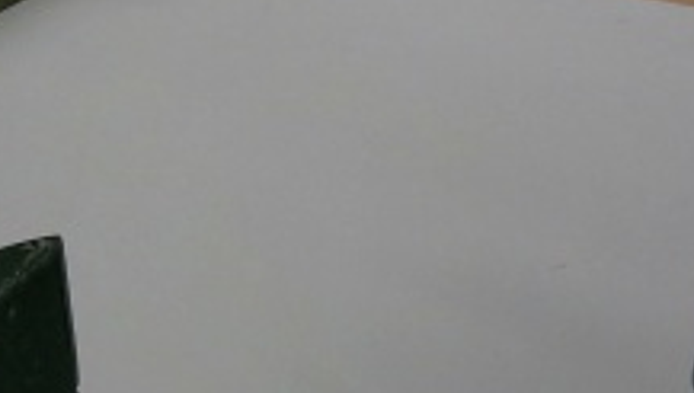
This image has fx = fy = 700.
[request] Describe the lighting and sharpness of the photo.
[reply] Dim lighting, soft and slightly grainy
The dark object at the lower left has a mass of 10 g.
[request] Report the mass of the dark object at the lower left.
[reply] The dark object at the lower left has a mass of 10 g.
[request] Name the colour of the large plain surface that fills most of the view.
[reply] The large plain surface is light grey or off-white.
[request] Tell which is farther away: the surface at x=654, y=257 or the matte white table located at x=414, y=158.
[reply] matte white table located at x=414, y=158
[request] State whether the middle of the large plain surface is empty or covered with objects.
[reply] Empty
